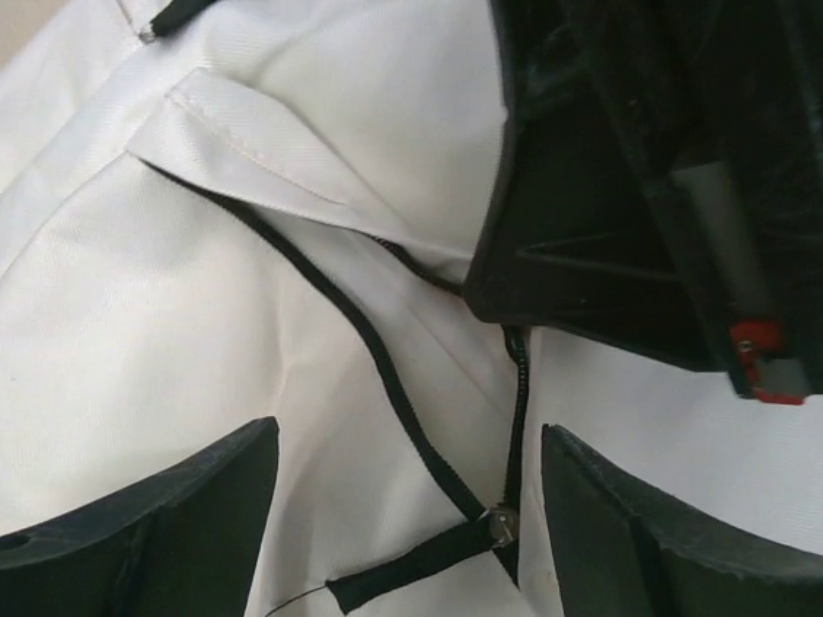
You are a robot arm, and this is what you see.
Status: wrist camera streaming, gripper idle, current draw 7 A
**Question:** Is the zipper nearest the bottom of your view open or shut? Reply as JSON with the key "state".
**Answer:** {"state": "open"}

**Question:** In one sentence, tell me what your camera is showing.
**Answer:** Black gripper parts are seen close up over rumpled white fabric with a black zipper whose two edges spread apart above a pull tab.

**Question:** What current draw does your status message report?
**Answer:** 7 A

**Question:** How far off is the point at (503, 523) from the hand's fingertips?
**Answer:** Distance from the fingertips to the point at (503, 523): 0.049 m.

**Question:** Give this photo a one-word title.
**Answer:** Zipper

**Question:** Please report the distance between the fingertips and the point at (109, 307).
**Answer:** Measured from the fingertips, the point at (109, 307) is 0.112 m away.

